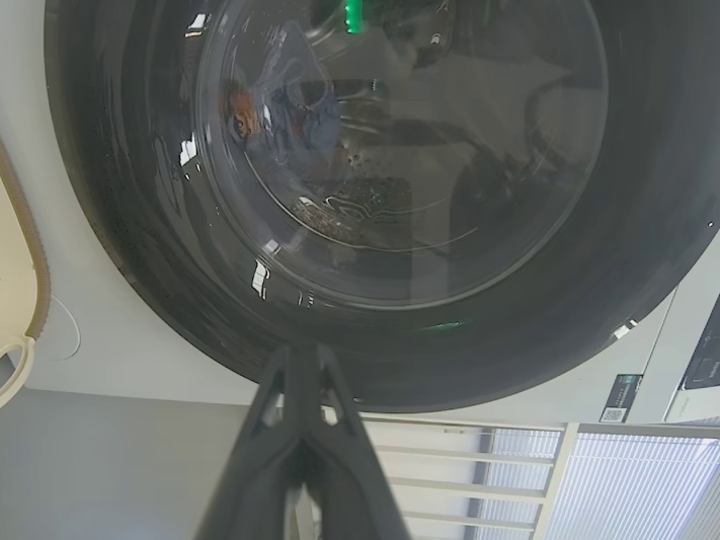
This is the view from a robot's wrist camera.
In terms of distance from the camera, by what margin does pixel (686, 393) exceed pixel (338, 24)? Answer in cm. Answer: My estimate is 12.5 cm.
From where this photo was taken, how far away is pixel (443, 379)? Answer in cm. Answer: I'd estimate 41.6 cm.
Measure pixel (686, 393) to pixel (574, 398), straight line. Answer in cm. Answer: Best guess: 9.6 cm.
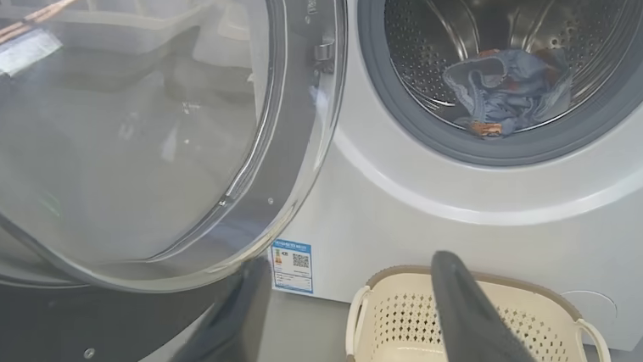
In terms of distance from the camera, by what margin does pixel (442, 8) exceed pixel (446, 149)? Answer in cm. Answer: My estimate is 21.1 cm.
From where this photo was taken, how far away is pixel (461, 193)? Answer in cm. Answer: I'd estimate 51.4 cm.
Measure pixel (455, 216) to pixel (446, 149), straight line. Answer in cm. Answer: Best guess: 9.1 cm.
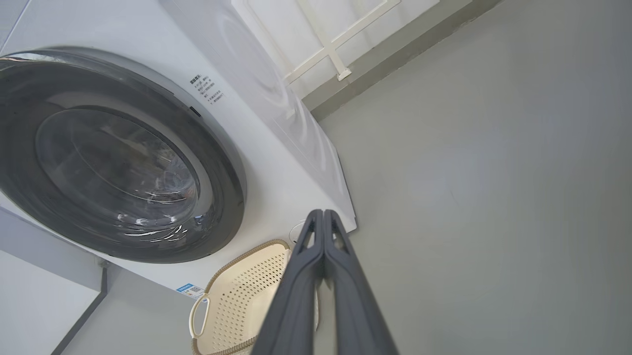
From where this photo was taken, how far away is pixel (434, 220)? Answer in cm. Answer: I'd estimate 50.5 cm.
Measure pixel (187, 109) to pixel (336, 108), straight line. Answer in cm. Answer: Best guess: 89.2 cm.
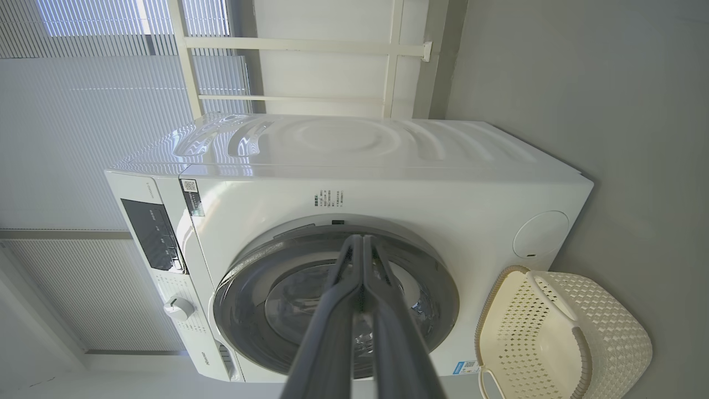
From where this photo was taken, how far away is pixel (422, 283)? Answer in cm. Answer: I'd estimate 47.2 cm.
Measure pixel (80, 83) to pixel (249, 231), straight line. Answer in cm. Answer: Best guess: 128.3 cm.
